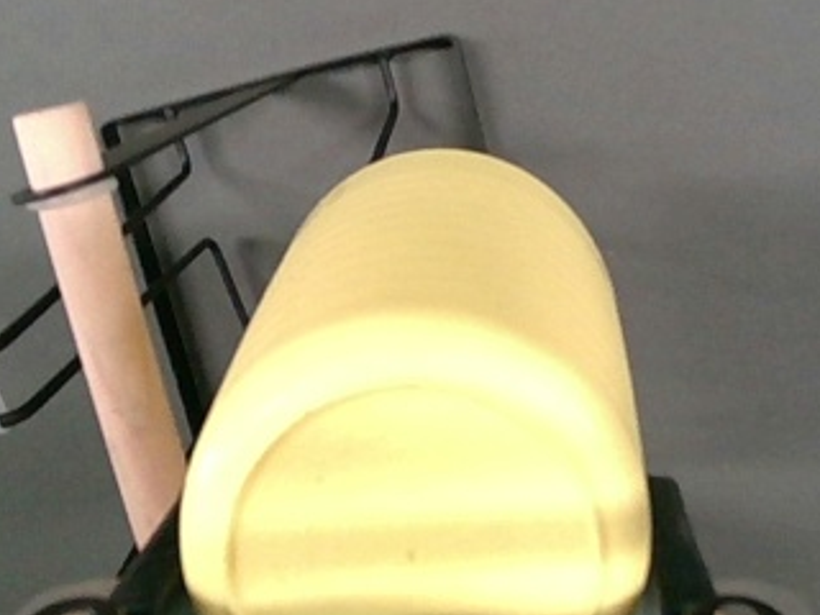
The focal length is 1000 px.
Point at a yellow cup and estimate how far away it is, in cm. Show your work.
Pixel: (413, 529)
Opposite edges: (232, 370), (646, 556)
Size in the image = √((646 - 232)² + (556 - 370)²) = 454 px
Real size ≈ 5.9 cm
Distance from the camera = focal length · real size / size in the image = 1000 · 5.9 / 454 = 13.0 cm
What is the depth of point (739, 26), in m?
0.345
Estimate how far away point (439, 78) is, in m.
0.352
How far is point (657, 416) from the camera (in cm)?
37.4
